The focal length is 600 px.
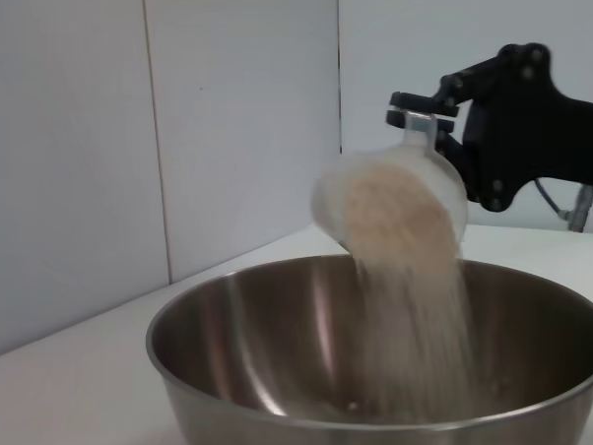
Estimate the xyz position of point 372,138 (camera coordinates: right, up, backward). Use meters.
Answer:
(0.118, 0.131, -0.936)

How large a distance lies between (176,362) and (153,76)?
38.6 cm

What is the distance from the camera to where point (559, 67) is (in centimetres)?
77.2

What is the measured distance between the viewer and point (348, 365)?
0.39m

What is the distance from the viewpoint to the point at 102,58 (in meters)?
0.56

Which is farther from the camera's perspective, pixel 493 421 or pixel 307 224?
pixel 307 224

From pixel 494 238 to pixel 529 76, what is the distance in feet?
1.59

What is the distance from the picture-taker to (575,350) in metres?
0.29

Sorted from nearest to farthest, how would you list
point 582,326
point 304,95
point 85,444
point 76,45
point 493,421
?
point 493,421, point 582,326, point 85,444, point 76,45, point 304,95

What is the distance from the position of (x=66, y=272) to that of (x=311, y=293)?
26.6 centimetres

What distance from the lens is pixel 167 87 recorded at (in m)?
0.63

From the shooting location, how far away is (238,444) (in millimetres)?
228

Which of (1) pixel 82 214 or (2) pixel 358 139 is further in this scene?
(2) pixel 358 139

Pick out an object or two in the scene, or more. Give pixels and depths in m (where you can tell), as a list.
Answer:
- cup (394, 202)
- bowl (260, 364): 0.368 m

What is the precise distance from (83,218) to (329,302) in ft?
0.90

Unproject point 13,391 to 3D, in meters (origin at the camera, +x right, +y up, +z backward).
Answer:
(-0.204, -0.122, -0.431)

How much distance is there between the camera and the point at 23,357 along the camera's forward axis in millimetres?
488

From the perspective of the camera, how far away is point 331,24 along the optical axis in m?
0.91
